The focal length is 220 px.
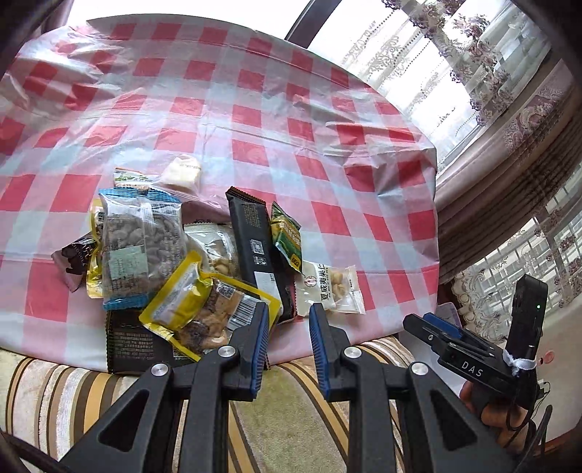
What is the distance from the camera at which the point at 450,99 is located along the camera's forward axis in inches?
22.37

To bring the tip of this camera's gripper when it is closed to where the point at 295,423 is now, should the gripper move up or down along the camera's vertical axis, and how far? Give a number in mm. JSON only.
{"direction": "down", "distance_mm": 71}

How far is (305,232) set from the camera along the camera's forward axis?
279 mm

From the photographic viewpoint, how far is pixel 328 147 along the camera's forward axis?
41.4cm

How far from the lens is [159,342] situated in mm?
134

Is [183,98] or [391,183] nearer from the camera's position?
[183,98]

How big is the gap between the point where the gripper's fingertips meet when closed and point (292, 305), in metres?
0.077

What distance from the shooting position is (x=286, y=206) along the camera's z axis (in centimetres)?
28.6

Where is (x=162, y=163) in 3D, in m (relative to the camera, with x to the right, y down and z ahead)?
(-0.151, -0.107, 0.228)

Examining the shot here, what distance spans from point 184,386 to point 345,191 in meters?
0.373

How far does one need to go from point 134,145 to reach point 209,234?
18.0 cm

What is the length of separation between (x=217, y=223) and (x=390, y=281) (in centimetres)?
25.7

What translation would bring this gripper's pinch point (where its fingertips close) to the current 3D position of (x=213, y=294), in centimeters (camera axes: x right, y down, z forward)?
(-5.3, -0.4, 2.3)

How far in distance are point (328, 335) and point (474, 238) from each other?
176.4cm

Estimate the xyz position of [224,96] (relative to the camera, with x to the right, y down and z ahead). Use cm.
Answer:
(-11.8, -29.7, 34.2)

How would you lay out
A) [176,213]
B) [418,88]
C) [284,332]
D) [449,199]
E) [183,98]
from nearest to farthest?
[176,213], [284,332], [183,98], [418,88], [449,199]

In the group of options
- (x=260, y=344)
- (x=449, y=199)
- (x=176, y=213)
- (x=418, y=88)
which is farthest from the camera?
(x=449, y=199)

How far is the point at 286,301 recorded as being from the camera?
0.196m

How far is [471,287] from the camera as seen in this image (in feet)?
4.453

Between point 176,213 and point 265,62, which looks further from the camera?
point 265,62

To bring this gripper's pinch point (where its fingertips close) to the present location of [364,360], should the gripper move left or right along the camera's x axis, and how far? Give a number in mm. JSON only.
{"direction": "right", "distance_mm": 29}

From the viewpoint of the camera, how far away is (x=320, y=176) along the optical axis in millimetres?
362

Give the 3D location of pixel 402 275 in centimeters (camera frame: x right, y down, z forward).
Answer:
(19.2, 4.0, 33.7)

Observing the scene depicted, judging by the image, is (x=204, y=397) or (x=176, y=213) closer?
(x=204, y=397)

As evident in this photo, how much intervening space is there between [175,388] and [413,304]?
1.175 ft

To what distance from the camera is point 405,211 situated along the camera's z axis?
1.281ft

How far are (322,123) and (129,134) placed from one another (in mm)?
376
